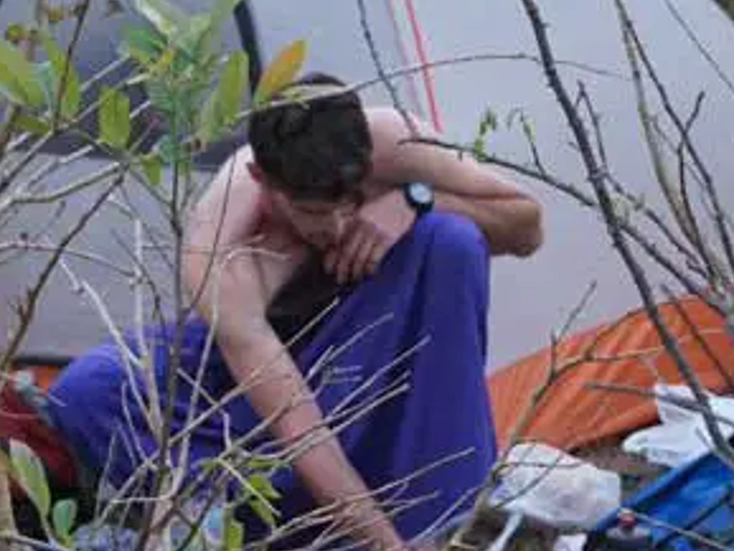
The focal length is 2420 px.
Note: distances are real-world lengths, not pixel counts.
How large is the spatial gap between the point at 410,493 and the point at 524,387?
0.62 m

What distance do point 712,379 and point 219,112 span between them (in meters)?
3.11

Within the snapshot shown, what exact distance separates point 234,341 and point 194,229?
24 centimetres

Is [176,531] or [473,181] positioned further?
[473,181]

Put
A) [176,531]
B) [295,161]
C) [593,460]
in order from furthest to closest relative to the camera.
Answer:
[593,460] > [295,161] > [176,531]

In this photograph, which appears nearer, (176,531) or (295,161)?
(176,531)

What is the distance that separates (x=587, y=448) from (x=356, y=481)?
3.04 feet

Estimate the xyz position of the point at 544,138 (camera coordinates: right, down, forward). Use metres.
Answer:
(0.31, -0.24, 4.27)

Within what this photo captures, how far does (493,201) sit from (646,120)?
85.8 inches

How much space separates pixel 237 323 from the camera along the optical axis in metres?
3.48

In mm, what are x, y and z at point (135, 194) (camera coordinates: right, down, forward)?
(-397, -140, 4160)

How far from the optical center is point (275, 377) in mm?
3364

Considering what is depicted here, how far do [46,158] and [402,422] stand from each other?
32.4 inches

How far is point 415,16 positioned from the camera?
13.9 ft

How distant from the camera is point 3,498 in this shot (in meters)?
1.95

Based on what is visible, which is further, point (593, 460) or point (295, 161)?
point (593, 460)

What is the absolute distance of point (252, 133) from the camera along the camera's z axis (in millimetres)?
3437

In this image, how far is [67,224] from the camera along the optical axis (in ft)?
13.2

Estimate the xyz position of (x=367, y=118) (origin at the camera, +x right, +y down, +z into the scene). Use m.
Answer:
(0.00, -0.23, 3.60)

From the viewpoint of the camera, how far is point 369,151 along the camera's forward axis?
3416 millimetres

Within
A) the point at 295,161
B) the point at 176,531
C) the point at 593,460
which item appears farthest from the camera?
the point at 593,460

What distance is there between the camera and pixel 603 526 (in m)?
3.39

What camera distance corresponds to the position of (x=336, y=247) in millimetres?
3592
